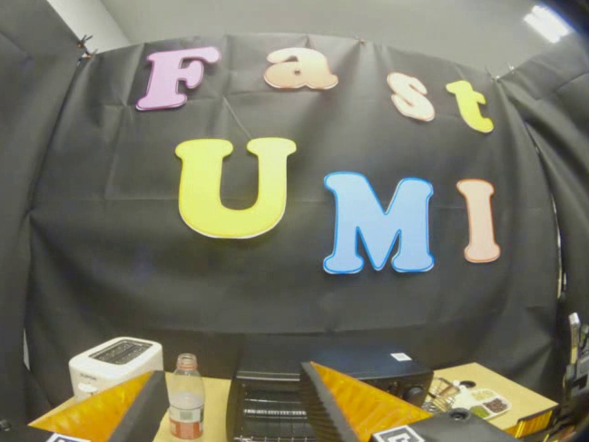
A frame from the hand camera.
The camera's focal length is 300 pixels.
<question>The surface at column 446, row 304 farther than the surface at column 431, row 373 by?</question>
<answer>41.7 centimetres</answer>
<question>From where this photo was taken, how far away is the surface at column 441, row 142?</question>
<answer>97.6 centimetres</answer>
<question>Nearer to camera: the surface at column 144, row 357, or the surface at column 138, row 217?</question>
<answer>the surface at column 144, row 357</answer>
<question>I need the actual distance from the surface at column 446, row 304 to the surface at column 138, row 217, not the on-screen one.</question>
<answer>101.5 centimetres</answer>
